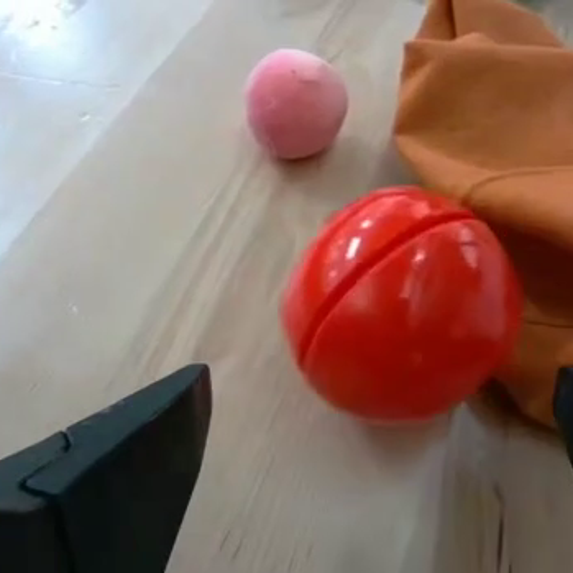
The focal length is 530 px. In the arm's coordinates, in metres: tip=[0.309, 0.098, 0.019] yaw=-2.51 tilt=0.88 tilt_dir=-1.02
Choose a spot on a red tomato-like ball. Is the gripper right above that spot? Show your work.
Red tomato-like ball: pixel (401, 304)
Going straight down, the gripper lands at: (395, 393)
Gap right in the image ≈ 0.000 m
Gap up in the image ≈ 0.014 m
Image right, in the arm's axes = (cos(yaw), sin(yaw)) = (cos(-2.51), sin(-2.51)) = (-0.807, -0.590)
Image up, in the arm's axes = (-sin(yaw), cos(yaw)) = (0.590, -0.807)
Move = gap right × image right + gap up × image up = 0.000 × (-0.807, -0.590) + 0.014 × (0.590, -0.807) = (0.008, -0.011) m
Goal = tip + move = (0.309, 0.098) + (0.008, -0.011) = (0.317, 0.087) m
Distance to move = √(0.008² + (-0.011)²) = 0.014 m
Lined up (within 0.02 m)? 0.014 < 0.02, so yes
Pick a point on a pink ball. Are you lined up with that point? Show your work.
Pink ball: pixel (296, 102)
Going straight down, the gripper lands at: (395, 393)
Gap right in the image ≈ -0.025 m
Gap up in the image ≈ 0.095 m
Image right, in the arm's axes = (cos(yaw), sin(yaw)) = (cos(-2.51), sin(-2.51)) = (-0.807, -0.590)
Image up, in the arm's axes = (-sin(yaw), cos(yaw)) = (0.590, -0.807)
Move = gap right × image right + gap up × image up = -0.025 × (-0.807, -0.590) + 0.095 × (0.590, -0.807) = (0.076, -0.062) m
Goal = tip + move = (0.309, 0.098) + (0.076, -0.062) = (0.385, 0.036) m
Distance to move = √(0.076² + (-0.062)²) = 0.098 m
Lined up (within 0.02 m)? 0.098 ≥ 0.02, so no
